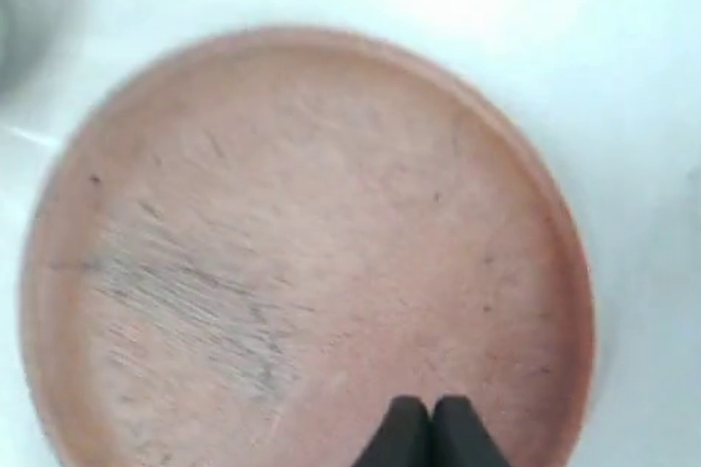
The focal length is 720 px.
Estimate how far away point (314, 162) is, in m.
0.189
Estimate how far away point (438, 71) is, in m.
0.187
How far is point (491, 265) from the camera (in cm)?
18.8
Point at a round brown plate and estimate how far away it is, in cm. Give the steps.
Location: (296, 230)
Opposite edges: (26, 361), (568, 216)
Apparent span = √((568 - 26)² + (361 - 216)²) = 561 px
Actual span ≈ 15.6 cm
Depth = focal length · actual span / apparent span = 720 · 15.6 / 561 = 20.0 cm
